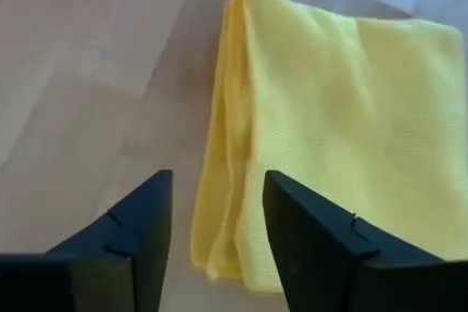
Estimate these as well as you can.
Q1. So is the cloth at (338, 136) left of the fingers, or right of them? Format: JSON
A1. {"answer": "right"}

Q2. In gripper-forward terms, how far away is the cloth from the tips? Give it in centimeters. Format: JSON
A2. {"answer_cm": 7.0}

